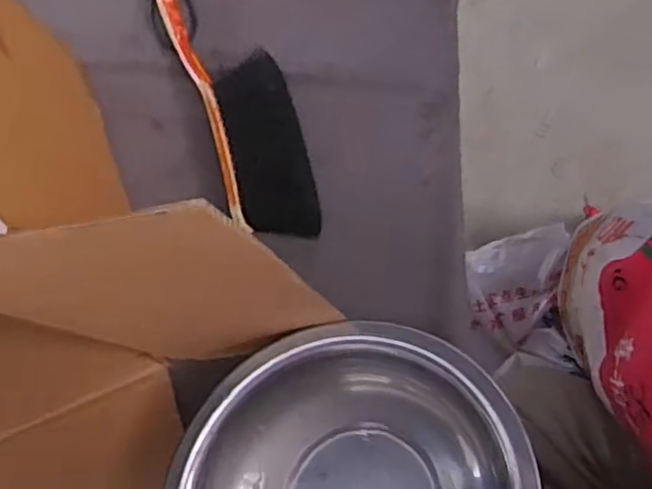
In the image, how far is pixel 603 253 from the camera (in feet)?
2.137

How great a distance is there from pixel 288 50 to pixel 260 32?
3.9cm

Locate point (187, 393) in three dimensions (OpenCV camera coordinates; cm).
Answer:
(-12.2, 13.7, 62.9)

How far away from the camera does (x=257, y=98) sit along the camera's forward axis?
652mm

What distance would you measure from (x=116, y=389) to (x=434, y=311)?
0.289 m

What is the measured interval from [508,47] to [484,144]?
0.683ft

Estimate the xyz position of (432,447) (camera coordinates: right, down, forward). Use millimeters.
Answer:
(96, 182, 565)

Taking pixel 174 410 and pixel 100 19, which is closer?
pixel 174 410

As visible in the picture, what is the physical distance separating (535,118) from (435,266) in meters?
0.744

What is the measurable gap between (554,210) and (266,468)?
79.8 cm

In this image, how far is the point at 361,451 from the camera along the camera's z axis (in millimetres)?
576

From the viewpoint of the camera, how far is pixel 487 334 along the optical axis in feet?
3.571

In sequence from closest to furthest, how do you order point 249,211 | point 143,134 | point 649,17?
point 249,211
point 143,134
point 649,17

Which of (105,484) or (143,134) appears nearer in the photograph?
(105,484)

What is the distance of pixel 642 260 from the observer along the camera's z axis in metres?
0.553

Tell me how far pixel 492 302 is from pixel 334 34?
1.875ft

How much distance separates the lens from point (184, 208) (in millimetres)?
311

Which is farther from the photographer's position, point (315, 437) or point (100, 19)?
point (100, 19)

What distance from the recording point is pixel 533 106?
1232 mm

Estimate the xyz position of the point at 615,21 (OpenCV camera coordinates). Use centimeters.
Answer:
(60.7, -47.2, 125.5)

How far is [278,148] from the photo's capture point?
643mm

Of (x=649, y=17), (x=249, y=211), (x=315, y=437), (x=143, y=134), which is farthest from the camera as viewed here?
(x=649, y=17)

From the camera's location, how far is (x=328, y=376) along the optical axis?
56.2cm
